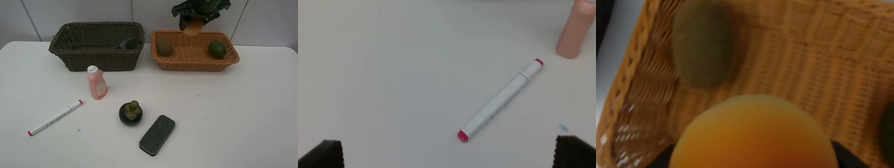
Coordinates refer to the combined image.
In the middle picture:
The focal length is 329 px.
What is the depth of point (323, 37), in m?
0.474
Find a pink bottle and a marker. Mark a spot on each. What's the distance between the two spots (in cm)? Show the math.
Pink bottle: at (581, 19), depth ≈ 37.3 cm
Marker: at (501, 100), depth ≈ 38.4 cm
Offset across the image ≈ 12.6 cm
Depth offset = 38.4 - 37.3 = 1.1 cm
Total distance = sqrt(offset across the image^2 + depth offset^2) = sqrt(12.6^2 + 1.1^2) = 12.6 cm
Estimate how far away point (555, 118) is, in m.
0.378
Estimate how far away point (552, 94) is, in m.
0.398
